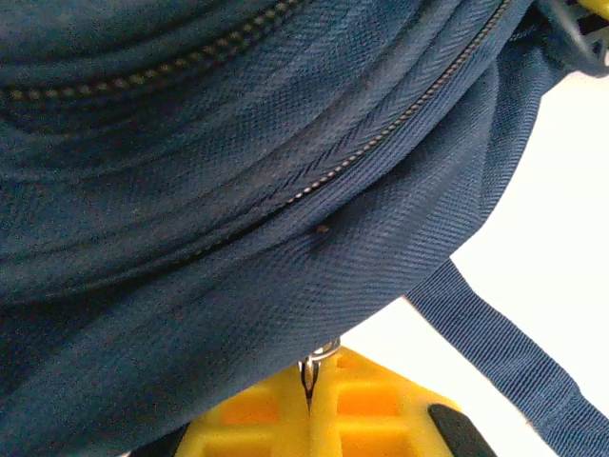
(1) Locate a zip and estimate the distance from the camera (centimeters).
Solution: 380,139, 7.3 cm
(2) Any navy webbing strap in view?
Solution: Yes
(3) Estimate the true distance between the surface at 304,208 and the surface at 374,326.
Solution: 8.8 cm
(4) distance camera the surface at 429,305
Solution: 14.6 cm
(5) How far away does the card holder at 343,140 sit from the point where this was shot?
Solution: Not in the image
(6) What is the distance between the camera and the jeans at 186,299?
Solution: Jeans not found
